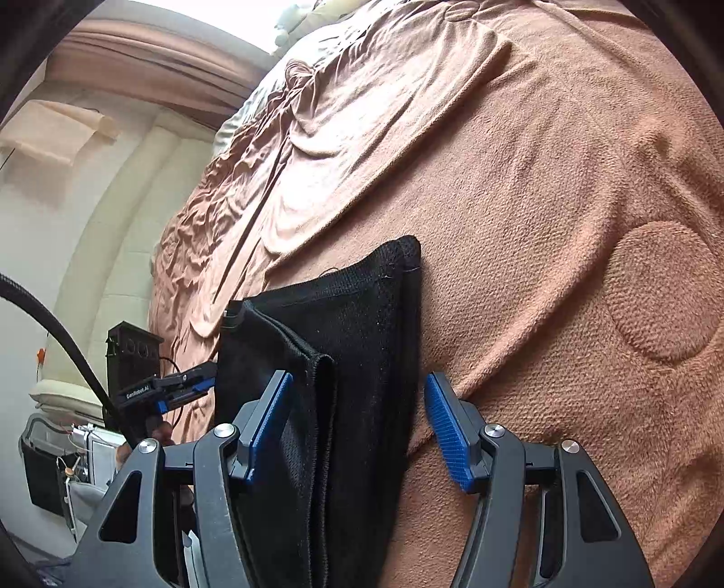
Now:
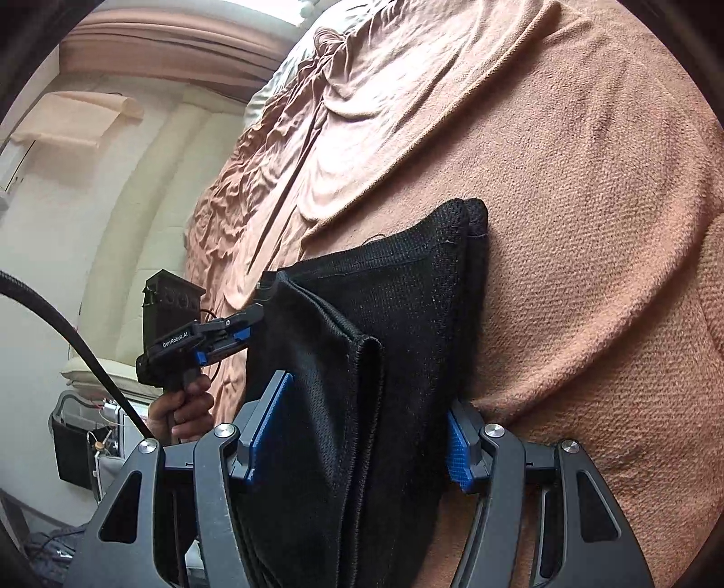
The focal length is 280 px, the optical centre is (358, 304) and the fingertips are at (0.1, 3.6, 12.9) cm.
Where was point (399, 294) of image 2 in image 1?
[350, 319]
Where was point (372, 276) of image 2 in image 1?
[326, 304]
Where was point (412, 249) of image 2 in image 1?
[359, 281]
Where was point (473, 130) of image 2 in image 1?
[416, 173]
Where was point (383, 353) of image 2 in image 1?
[337, 369]
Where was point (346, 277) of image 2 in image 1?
[304, 305]
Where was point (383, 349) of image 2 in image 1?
[336, 365]
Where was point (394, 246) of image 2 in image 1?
[345, 278]
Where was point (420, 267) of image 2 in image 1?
[366, 296]
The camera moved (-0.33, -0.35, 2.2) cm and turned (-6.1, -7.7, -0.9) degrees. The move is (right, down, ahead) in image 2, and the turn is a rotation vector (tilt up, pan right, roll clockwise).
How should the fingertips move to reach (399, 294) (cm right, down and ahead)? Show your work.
Match in image 1: (350, 319)
Lens distortion: too large to triangulate
Estimated depth ≈ 11.6 cm
Right of the camera = (x − centre x) × depth ÷ focal length = (399 − 358) × 11.6 ÷ 280 = 1.7 cm
Down from the camera = (y − centre y) × depth ÷ focal length = (294 − 304) × 11.6 ÷ 280 = -0.4 cm
Offset = (right, down, depth) − fingertips = (1.7, -0.4, 11.6) − (0.1, 3.6, 12.9) = (1.6, -4.0, -1.3) cm
If I closed now, would that point be between the fingertips? no
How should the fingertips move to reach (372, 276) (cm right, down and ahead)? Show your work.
Match in image 1: (326, 304)
Lens distortion: small
Corrected for the turn = (326, 304) rotated by (6.1, 7.7, 0.9) degrees = (364, 274)
Shift in x = 364 − 372 = -8 px, too small to triangulate
Estimated depth ≈ 13.1 cm
Right of the camera = (x − centre x) × depth ÷ focal length = (372 − 358) × 13.1 ÷ 280 = 0.7 cm
Down from the camera = (y − centre y) × depth ÷ focal length = (276 − 304) × 13.1 ÷ 280 = -1.3 cm
Offset = (right, down, depth) − fingertips = (0.7, -1.3, 13.1) − (0.1, 3.6, 12.9) = (0.6, -4.9, 0.2) cm
If I closed now, would that point be between the fingertips? no
